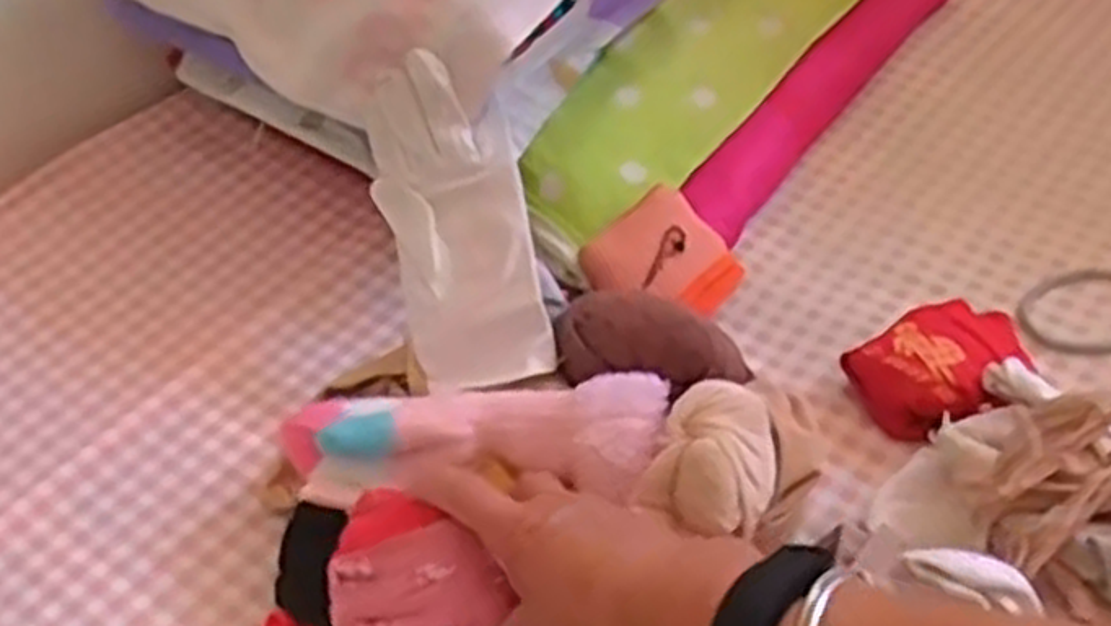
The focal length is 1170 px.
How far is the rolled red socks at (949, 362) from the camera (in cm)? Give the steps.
Endpoints: (863, 406), (1012, 321)
Physical size ≈ 9.3 cm
Size in the image = √((1012 − 863)² + (406 − 321)²) = 172 px
Distance from the camera = focal length × physical size / size in the image = 1170 × 9.3 / 172 = 63.3 cm
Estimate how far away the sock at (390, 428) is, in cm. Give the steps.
Endpoints: (279, 445), (662, 425)
Physical size ≈ 18.8 cm
Size in the image = √((662 − 279)² + (445 − 425)²) = 384 px
Distance from the camera = focal length × physical size / size in the image = 1170 × 18.8 / 384 = 57.3 cm
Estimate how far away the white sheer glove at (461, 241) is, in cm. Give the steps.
Endpoints: (413, 49), (491, 387)
Physical size ≈ 18.6 cm
Size in the image = √((491 − 413)² + (387 − 49)²) = 347 px
Distance from the camera = focal length × physical size / size in the image = 1170 × 18.6 / 347 = 62.7 cm
